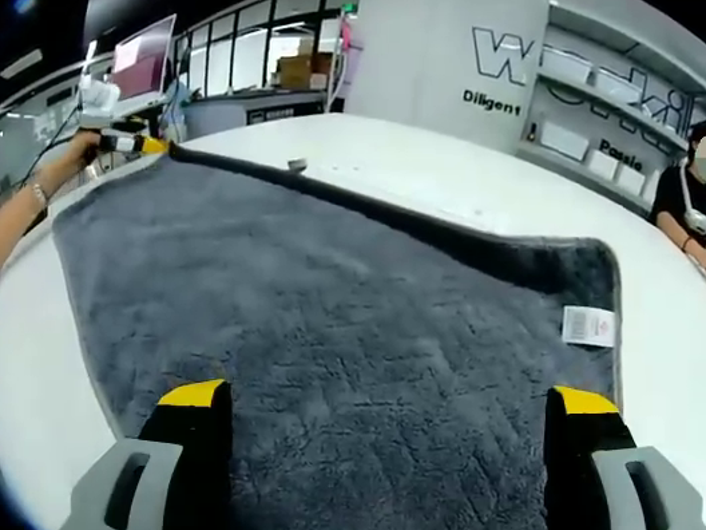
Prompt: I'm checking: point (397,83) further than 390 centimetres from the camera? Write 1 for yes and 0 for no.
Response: 0

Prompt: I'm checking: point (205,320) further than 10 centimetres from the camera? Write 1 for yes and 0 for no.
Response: 1

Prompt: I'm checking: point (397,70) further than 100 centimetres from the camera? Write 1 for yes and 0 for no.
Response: 1

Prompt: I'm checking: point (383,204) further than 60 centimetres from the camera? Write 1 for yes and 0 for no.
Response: 0

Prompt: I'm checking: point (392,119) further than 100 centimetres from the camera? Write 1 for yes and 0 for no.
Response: 1

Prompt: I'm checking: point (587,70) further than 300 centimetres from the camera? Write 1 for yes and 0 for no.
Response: 0

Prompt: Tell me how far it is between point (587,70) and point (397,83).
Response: 168.2 centimetres.

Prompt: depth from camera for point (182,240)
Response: 23.8 centimetres.

